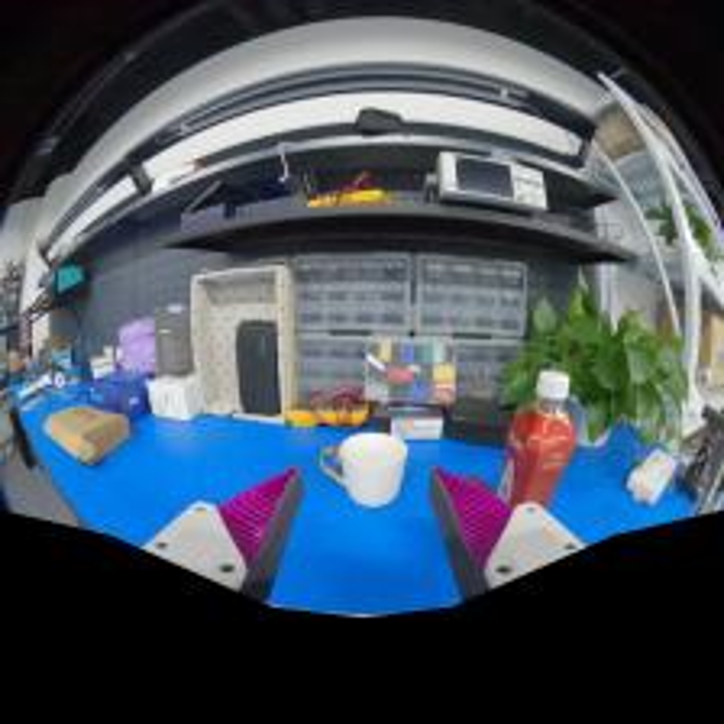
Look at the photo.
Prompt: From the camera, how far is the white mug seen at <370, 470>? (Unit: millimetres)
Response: About 322 millimetres.

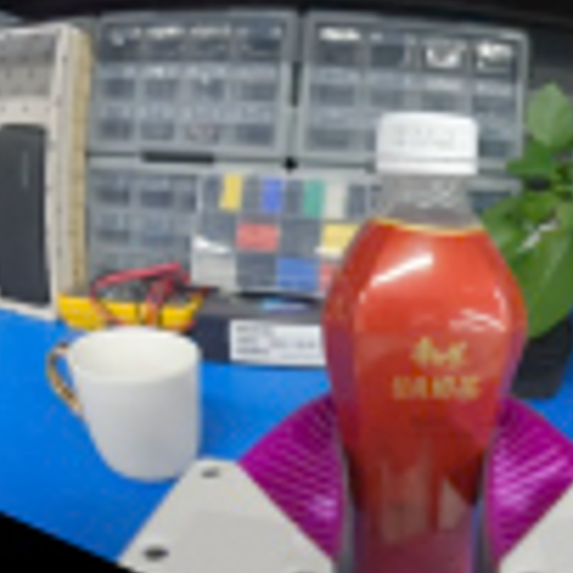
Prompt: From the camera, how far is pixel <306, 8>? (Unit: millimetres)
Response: About 661 millimetres.

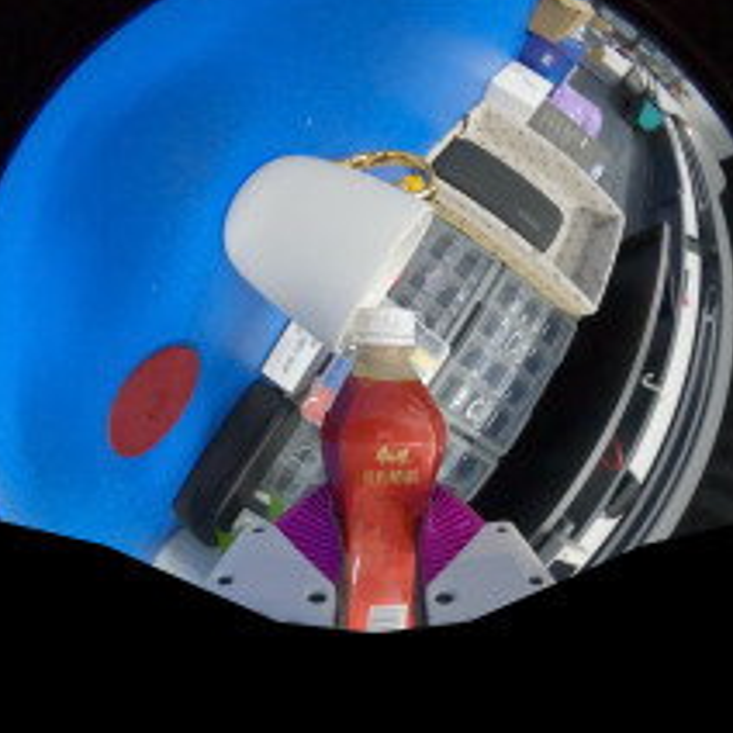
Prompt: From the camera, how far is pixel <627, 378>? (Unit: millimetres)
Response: About 322 millimetres.

